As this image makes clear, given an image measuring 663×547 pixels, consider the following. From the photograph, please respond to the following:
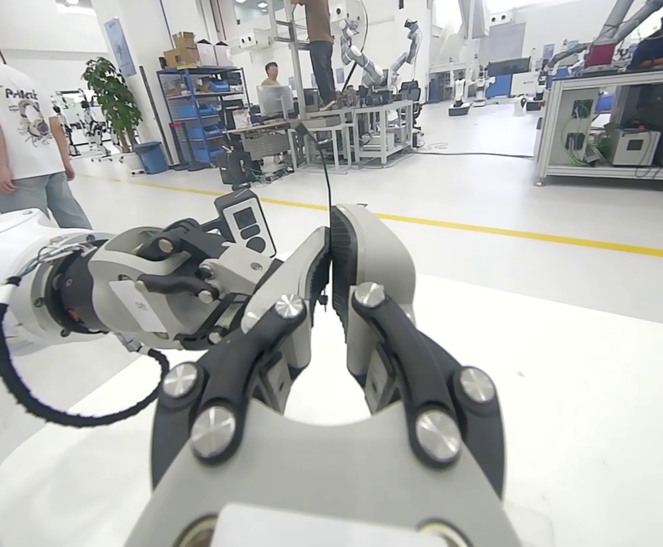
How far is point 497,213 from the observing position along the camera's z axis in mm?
2364

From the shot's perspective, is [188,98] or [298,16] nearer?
[298,16]

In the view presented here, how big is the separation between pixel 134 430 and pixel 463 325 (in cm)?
48.6

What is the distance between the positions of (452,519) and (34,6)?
7.923 m

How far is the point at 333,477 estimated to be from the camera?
0.061 m

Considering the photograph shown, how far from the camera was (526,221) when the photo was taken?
86.07 inches

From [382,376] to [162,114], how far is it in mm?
5381

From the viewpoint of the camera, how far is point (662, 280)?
152.8 centimetres

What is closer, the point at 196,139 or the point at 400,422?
the point at 400,422

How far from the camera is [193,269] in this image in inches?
6.30

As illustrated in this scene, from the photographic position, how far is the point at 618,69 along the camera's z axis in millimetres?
2209

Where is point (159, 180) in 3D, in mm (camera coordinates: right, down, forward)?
(-2705, -1493, 4395)

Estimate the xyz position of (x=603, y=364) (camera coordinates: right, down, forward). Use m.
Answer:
(0.358, 0.113, 0.419)

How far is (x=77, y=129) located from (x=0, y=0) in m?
2.037

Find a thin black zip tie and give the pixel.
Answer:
[329, 198]

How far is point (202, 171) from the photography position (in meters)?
4.555

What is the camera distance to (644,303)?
1421 millimetres

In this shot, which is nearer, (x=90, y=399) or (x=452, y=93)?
(x=90, y=399)
